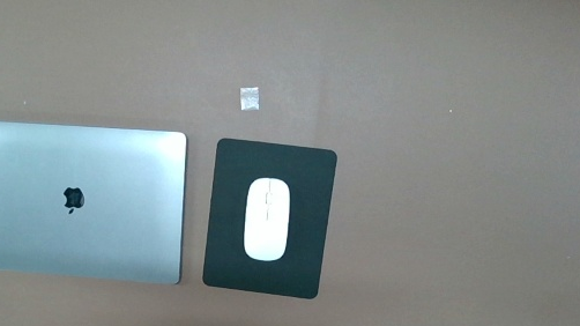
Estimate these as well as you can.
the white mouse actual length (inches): 4.5
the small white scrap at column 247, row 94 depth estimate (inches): 23.6
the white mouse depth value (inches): 24.2
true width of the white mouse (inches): 2.3
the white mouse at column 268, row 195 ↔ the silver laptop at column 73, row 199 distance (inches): 10.7
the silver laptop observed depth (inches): 24.6
